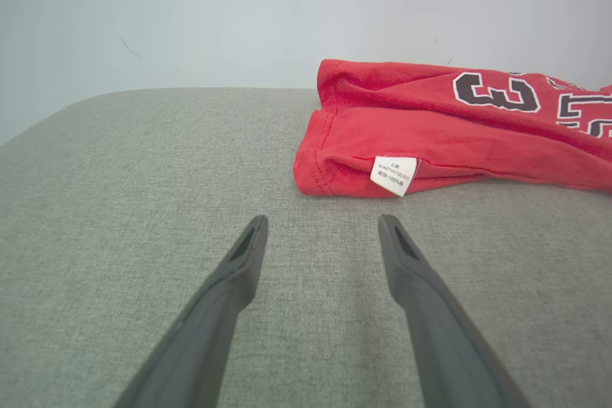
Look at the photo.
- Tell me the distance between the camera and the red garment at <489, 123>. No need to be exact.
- 23 cm.
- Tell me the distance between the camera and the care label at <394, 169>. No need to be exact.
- 17 cm.
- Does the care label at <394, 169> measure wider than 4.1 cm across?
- Nope.
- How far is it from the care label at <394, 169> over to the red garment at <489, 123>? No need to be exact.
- 12 cm.
